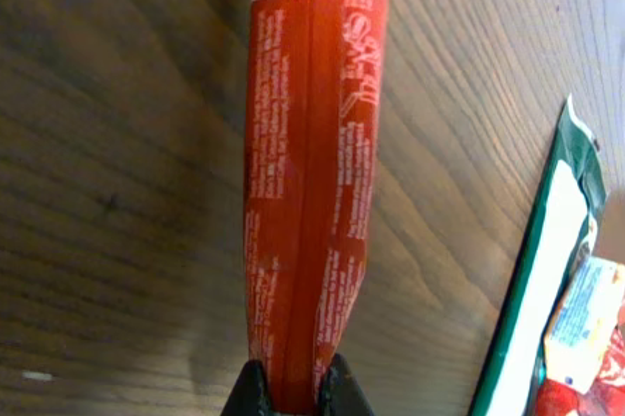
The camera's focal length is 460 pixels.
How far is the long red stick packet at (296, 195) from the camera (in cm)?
8.4
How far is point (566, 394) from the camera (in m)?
0.30
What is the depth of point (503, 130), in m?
0.23
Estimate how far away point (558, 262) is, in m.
0.29
